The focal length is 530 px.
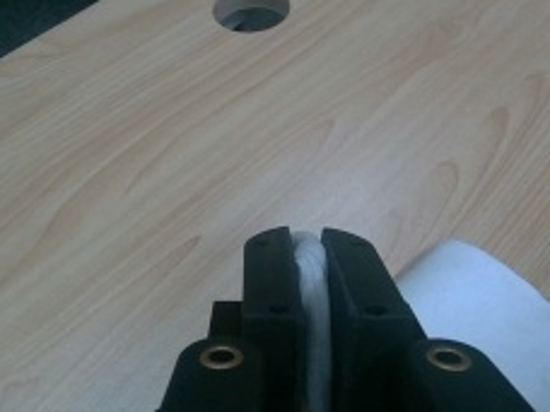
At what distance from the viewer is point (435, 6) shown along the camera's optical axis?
0.338m

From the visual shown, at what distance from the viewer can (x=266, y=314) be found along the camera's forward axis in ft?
0.257

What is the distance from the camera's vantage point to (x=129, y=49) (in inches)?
12.78

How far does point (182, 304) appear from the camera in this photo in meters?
0.227

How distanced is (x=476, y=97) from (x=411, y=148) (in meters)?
0.053

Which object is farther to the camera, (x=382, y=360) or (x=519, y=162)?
(x=519, y=162)

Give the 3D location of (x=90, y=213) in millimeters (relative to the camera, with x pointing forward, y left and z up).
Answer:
(255, 91, -4)

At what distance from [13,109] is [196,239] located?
14.5cm

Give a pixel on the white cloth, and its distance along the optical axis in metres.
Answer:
[515,326], 0.194 metres

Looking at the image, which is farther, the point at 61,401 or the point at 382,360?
the point at 61,401

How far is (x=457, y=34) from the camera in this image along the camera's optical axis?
322mm

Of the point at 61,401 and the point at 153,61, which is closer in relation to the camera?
the point at 61,401

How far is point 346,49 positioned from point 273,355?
269 millimetres

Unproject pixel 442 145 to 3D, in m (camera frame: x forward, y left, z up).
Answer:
(0.273, -0.085, 0.031)

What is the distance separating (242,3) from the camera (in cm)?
34.9

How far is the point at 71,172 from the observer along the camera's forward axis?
27.1 cm

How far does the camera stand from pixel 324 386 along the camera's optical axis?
0.283 ft

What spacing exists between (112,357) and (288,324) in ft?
0.523
